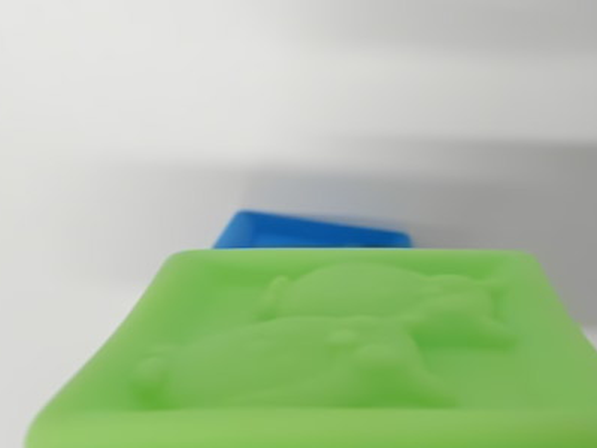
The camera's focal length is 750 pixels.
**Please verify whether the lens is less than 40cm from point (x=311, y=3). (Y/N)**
Y

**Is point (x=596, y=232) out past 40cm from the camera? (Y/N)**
N

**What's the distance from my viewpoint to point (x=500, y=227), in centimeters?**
22.5

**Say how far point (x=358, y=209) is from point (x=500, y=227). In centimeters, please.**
4.3

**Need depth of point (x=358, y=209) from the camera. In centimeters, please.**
22.7

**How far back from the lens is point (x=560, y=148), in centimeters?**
21.7

